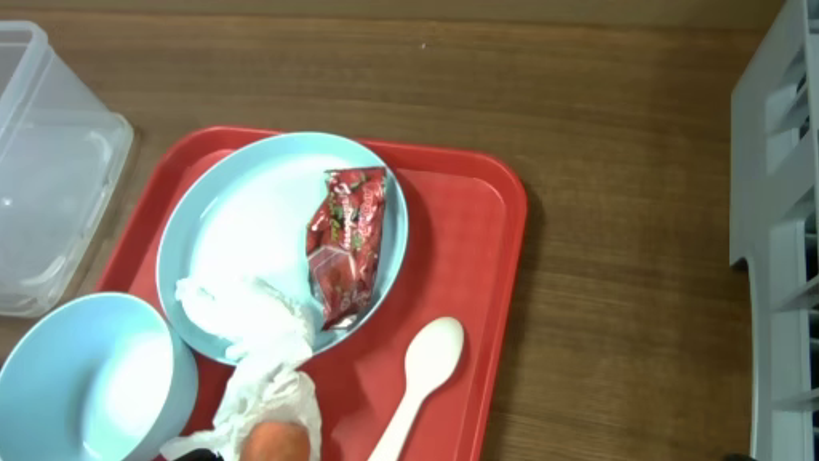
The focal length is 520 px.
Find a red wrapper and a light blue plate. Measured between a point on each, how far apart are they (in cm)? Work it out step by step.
Red wrapper: pixel (343, 231), depth ~ 36.1 cm
Light blue plate: pixel (247, 207), depth ~ 39.9 cm
Difference in the image plane ~ 8.7 cm
Depth difference = 39.9 - 36.1 = 3.8 cm
Total distance = sqrt(difference in the image plane**2 + depth difference**2) = sqrt(8.7**2 + 3.8**2) = 9.5 cm
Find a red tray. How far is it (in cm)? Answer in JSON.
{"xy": [464, 192], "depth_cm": 38.3}
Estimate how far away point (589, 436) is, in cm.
31.1
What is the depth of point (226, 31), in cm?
48.5
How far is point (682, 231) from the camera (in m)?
0.36
